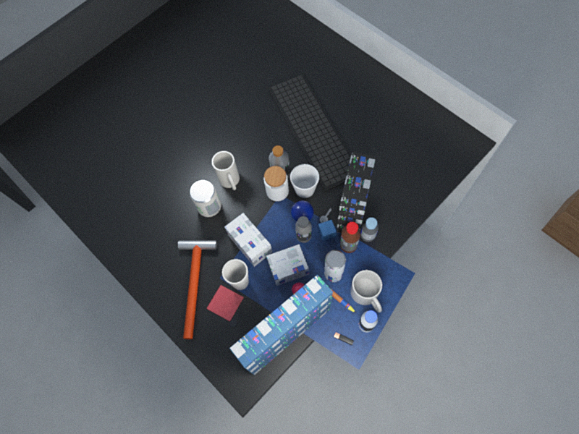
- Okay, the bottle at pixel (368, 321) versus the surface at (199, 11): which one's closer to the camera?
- The bottle at pixel (368, 321)
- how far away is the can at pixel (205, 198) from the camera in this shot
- ~1.36 m
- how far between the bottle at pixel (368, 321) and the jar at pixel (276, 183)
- ~0.46 m
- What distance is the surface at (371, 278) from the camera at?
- ~1.34 m
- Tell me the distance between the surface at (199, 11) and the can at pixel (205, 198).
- ~0.83 m
